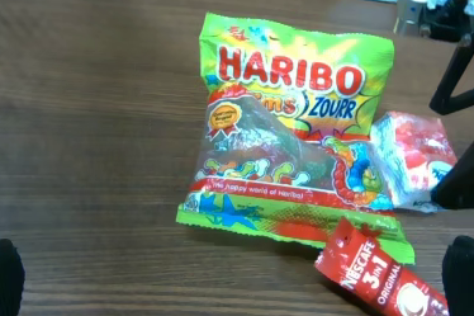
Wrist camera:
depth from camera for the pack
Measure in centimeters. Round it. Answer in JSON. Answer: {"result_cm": 28}
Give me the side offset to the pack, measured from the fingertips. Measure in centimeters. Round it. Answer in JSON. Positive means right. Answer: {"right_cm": 12}
